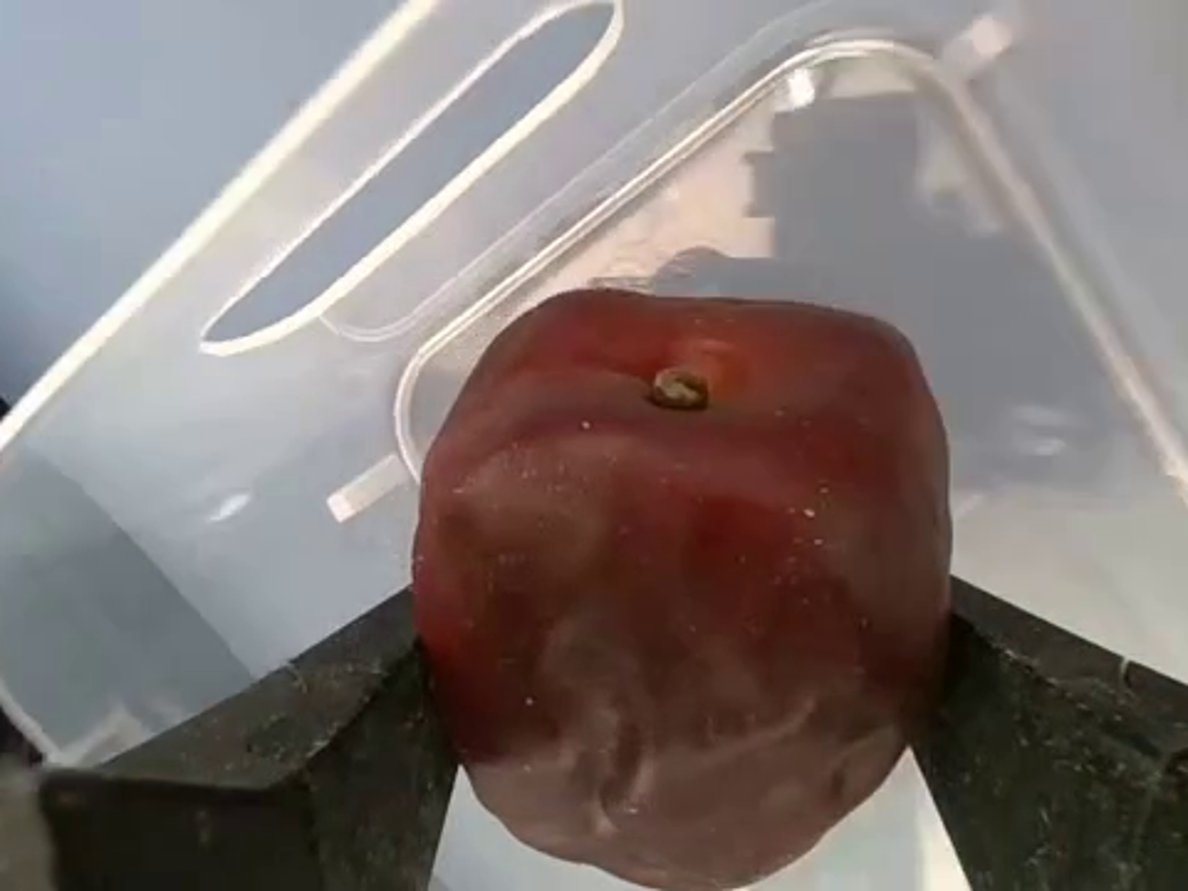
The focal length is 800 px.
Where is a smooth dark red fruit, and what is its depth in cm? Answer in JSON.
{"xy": [684, 545], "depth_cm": 6.8}
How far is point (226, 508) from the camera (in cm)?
17.6
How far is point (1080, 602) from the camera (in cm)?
14.0
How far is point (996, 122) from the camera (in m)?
0.119
